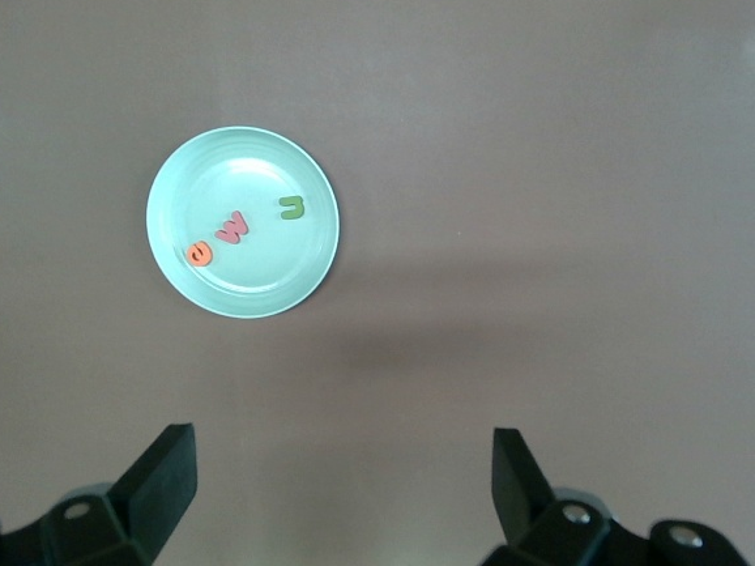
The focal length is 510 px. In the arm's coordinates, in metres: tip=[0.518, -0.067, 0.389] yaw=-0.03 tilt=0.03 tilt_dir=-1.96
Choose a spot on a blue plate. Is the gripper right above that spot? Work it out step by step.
Blue plate: at (240, 205)
Spot straight below the gripper: (371, 259)
Gap right in the image ≈ -0.138 m
Gap up in the image ≈ 0.061 m
Image right, in the arm's axes = (cos(yaw), sin(yaw)) = (cos(-0.03), sin(-0.03)) = (1.000, -0.030)
Image up, in the arm's axes = (-sin(yaw), cos(yaw)) = (0.030, 1.000)
Move = gap right × image right + gap up × image up = -0.138 × (1.000, -0.030) + 0.061 × (0.030, 1.000) = (-0.136, 0.065) m
New position = tip + move = (0.518, -0.067) + (-0.136, 0.065) = (0.382, -0.002) m
Distance to move = √((-0.136)² + 0.065²) = 0.151 m
Lined up (within 0.02 m)? 0.151 ≥ 0.02, so no
